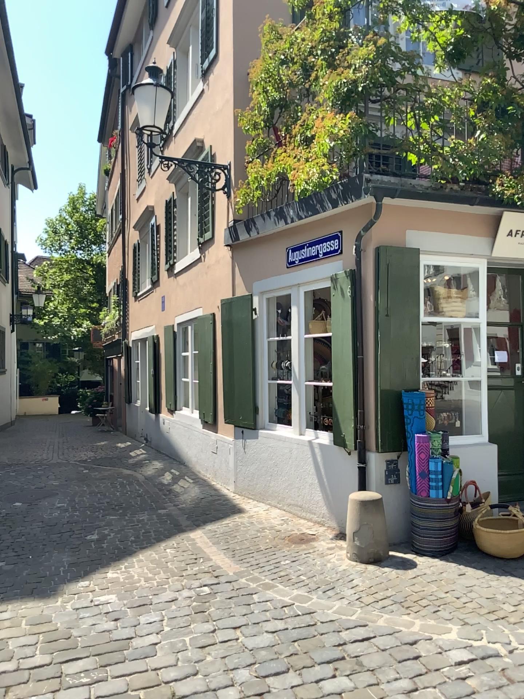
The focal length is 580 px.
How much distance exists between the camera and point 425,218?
4.98 metres

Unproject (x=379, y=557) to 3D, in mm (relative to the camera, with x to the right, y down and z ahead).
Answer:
(876, 1579, 4379)

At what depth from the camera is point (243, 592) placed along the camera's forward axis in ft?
12.7

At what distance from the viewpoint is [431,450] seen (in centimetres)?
457

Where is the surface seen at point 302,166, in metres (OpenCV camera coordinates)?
(0.33, -1.50, 4.83)

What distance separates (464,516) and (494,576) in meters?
0.56

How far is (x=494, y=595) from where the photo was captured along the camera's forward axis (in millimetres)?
3730

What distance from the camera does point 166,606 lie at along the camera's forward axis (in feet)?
12.2

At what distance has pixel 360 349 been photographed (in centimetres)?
490

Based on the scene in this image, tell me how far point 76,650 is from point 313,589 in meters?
1.51

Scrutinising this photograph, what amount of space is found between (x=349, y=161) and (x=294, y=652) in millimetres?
3727

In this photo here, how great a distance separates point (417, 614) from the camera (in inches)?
136

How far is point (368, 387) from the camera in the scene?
193 inches

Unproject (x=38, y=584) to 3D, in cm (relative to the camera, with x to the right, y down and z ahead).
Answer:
(-163, 172, 422)

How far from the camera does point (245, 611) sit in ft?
11.8
